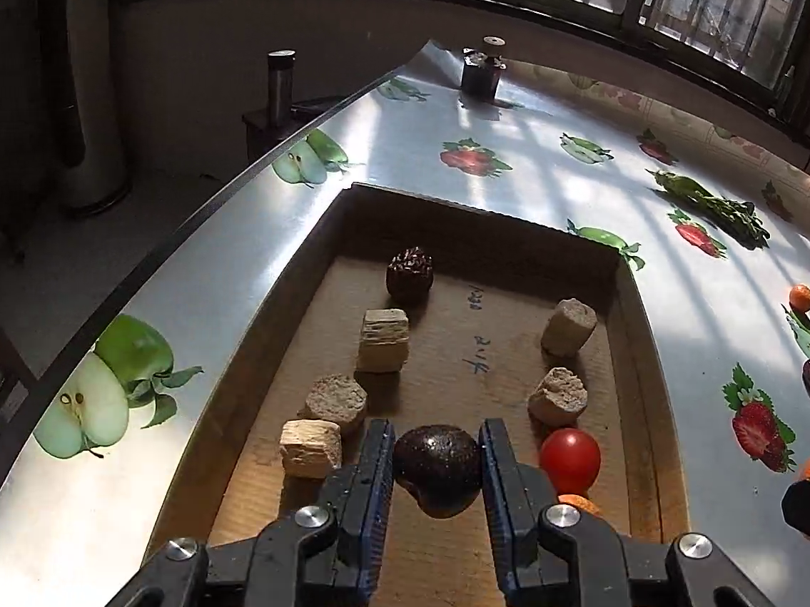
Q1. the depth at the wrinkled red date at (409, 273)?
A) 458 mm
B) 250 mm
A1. B)

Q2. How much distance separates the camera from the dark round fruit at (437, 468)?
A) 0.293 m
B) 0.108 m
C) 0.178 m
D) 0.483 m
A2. B)

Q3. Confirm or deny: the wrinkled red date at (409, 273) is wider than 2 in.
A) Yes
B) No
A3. B)

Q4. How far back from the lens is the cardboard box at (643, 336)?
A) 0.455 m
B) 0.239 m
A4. B)

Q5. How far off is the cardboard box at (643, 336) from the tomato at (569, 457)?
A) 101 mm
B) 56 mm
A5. A)

